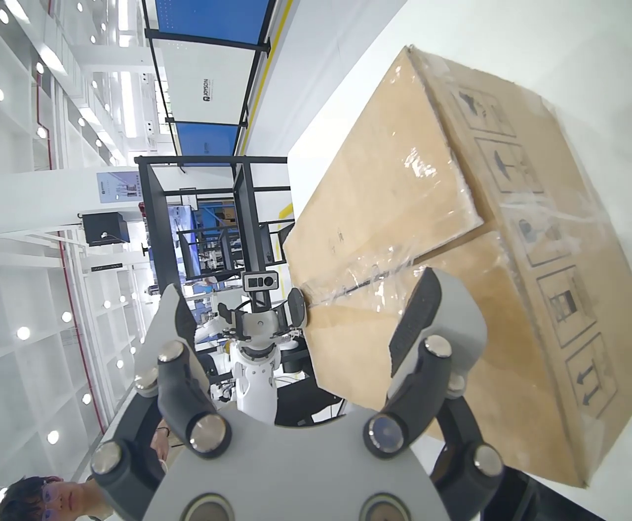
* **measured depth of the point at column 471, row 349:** 3 in.
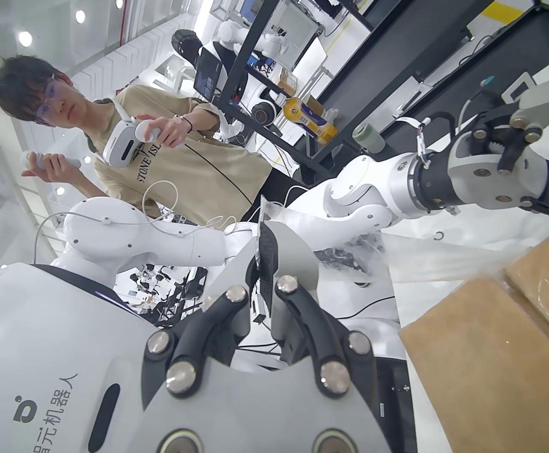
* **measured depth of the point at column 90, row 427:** 8 in.
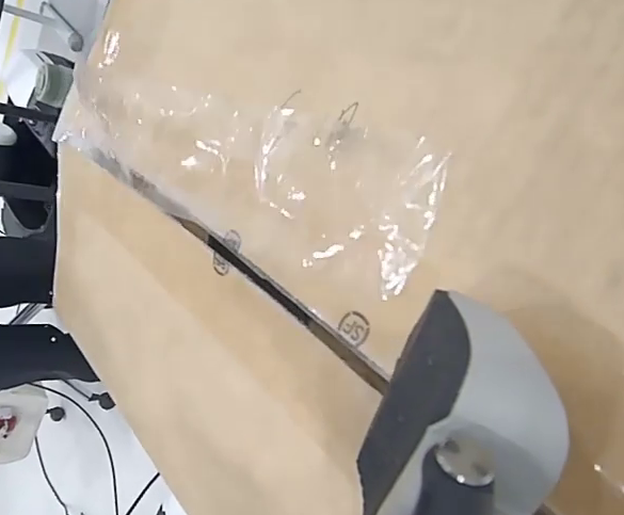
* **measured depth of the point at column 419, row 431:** 4 in.
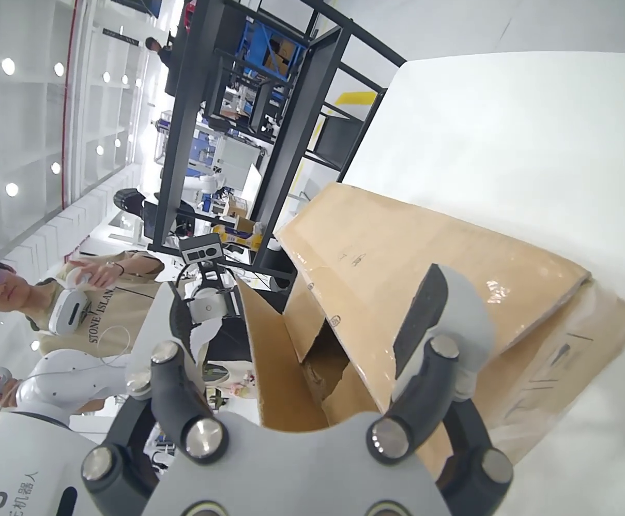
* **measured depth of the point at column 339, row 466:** 2 in.
